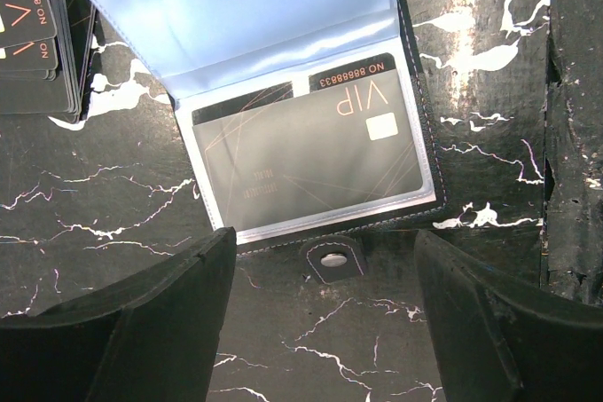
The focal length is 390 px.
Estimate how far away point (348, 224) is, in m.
0.165
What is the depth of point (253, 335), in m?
0.187
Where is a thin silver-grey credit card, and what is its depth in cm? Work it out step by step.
Location: (309, 153)
Opposite edges: (206, 171), (408, 120)
Span in pixels = √((408 - 206)² + (171 - 120)²) = 208 px
Physical span ≈ 8.5 cm
Depth = focal length × physical span / span in pixels = 390 × 8.5 / 208 = 15.9 cm
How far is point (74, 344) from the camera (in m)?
0.056
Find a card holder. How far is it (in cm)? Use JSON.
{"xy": [279, 55], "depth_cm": 14.6}
